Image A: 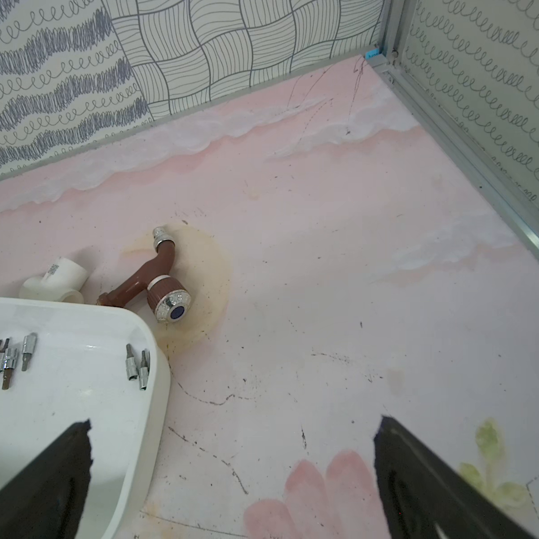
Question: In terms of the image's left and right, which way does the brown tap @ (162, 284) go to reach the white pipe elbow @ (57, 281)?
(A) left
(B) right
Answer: (A) left

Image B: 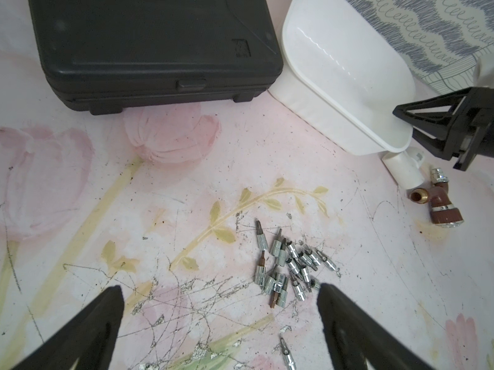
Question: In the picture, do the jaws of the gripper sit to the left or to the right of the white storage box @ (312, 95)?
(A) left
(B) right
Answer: (A) left

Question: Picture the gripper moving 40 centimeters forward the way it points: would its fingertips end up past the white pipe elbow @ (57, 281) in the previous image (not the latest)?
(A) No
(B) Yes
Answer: (B) Yes

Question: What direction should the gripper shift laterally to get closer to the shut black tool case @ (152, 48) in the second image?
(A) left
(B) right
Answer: (A) left

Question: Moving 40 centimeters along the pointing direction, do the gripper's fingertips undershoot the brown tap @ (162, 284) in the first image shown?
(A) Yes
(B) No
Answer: (B) No

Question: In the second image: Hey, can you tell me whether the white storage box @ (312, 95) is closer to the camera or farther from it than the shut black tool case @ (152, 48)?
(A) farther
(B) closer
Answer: (A) farther

